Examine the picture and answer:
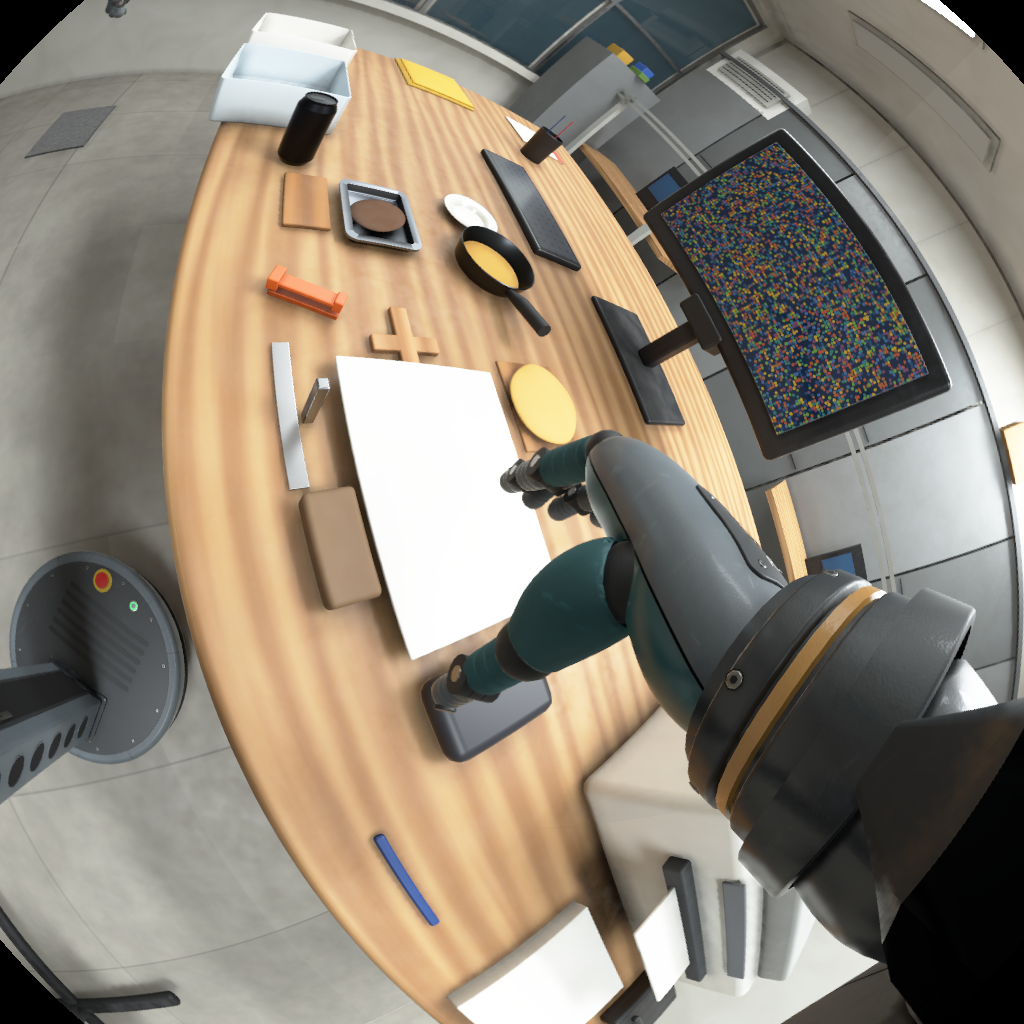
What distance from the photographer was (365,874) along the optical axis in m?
0.243

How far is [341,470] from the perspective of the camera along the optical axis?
0.356m

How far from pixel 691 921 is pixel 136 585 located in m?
1.084

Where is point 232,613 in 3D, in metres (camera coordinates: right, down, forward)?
(-0.223, 0.081, 0.260)

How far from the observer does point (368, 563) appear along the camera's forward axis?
32.2cm

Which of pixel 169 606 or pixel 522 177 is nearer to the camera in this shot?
pixel 169 606

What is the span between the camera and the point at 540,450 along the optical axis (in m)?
0.185

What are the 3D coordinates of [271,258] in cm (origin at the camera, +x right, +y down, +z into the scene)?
(-28.3, -29.8, 34.8)

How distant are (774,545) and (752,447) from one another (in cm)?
71.6

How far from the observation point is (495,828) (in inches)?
13.31

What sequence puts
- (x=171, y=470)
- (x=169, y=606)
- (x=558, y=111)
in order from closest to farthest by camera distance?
(x=171, y=470)
(x=169, y=606)
(x=558, y=111)

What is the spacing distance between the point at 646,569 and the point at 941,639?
2.52 inches

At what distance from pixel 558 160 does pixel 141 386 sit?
5.276ft

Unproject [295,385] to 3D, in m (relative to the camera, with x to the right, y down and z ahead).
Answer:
(-0.213, -0.124, 0.343)

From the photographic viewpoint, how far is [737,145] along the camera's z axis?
1.826m

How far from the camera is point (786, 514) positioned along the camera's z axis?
80.51 inches

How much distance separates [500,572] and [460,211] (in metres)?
0.645

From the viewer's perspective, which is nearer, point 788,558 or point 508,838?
point 508,838

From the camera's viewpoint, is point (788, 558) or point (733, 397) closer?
point (788, 558)

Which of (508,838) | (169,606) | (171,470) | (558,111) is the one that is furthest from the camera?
(558,111)

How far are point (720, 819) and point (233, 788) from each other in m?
1.084

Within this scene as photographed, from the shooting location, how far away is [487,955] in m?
0.262

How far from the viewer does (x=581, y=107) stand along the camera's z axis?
184.5cm
